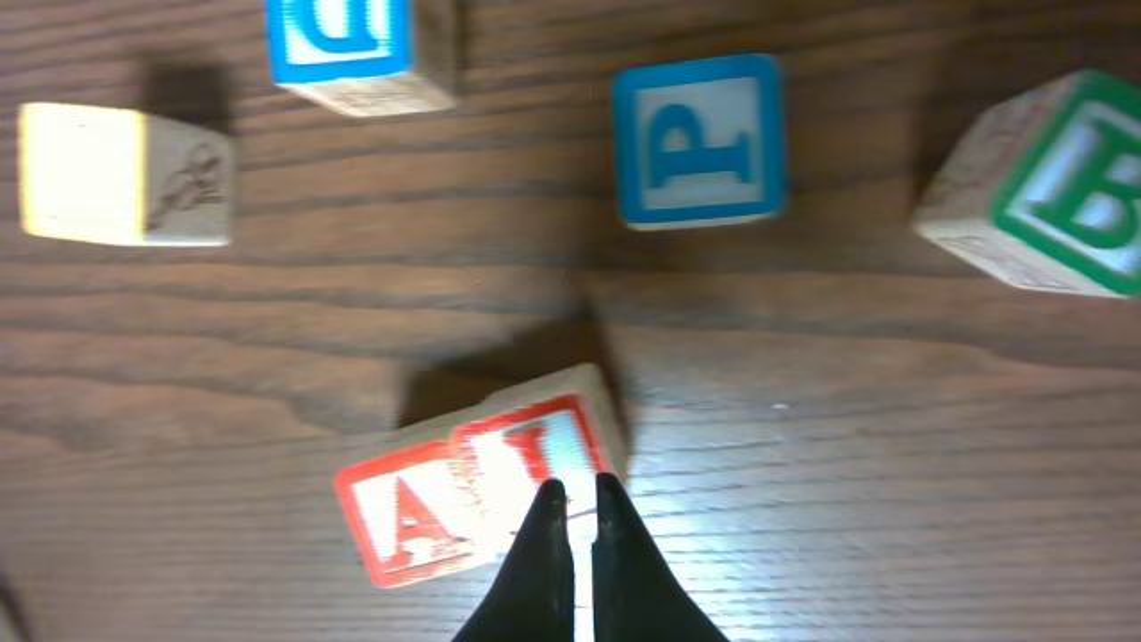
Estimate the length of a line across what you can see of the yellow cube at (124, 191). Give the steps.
True size ≈ 3.0 cm
Endpoints: (121, 245), (129, 108)
Size in the image = sqrt((129 - 121)^2 + (245 - 108)^2) = 137 px
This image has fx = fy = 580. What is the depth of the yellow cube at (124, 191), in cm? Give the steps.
Distance = focal length * true size / size in the image = 580 * 3.0 / 137 = 12.7 cm
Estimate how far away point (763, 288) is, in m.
0.138
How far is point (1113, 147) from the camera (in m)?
0.098
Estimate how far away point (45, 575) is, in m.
0.181
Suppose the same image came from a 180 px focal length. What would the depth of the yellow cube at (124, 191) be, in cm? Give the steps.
Distance = focal length * true size / size in the image = 180 * 3.0 / 137 = 3.9 cm
